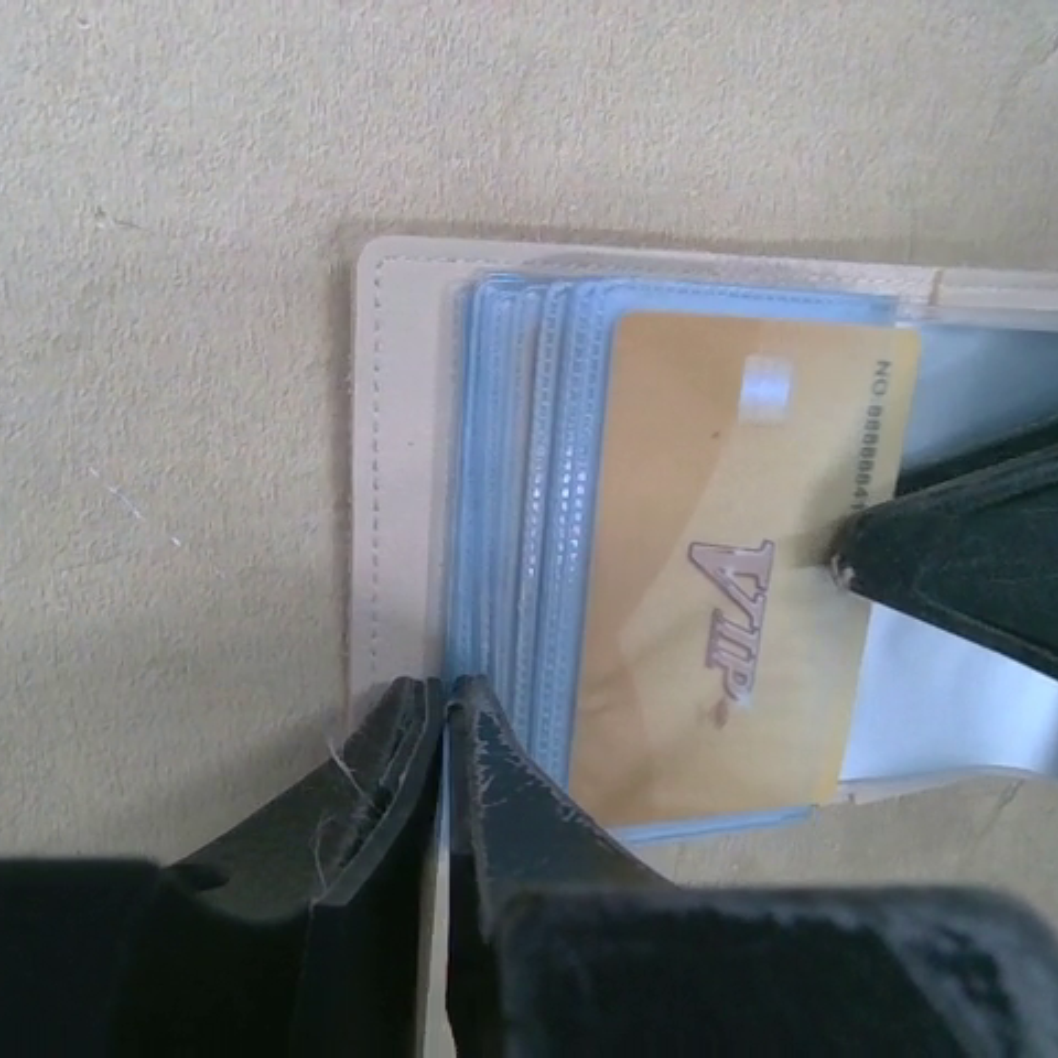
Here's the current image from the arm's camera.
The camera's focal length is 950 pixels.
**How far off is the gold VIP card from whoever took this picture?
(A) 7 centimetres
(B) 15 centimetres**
B

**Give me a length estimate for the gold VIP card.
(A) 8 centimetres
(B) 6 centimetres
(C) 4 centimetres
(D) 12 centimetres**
A

